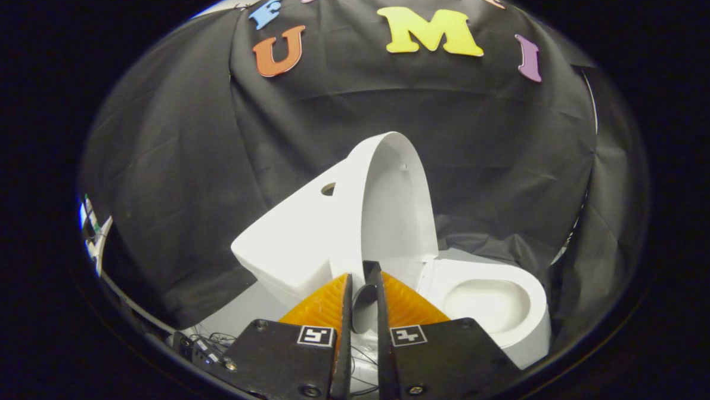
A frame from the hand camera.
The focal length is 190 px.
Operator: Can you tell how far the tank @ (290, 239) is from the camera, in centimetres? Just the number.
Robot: 19.8
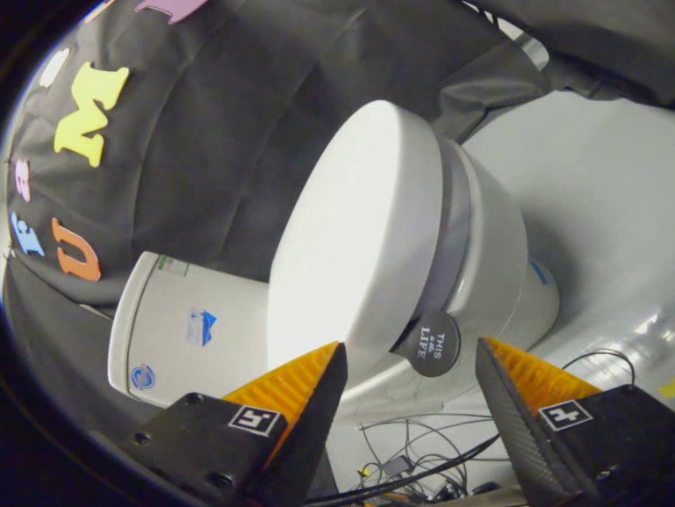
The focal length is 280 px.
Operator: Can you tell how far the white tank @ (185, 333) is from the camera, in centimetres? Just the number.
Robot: 45.4
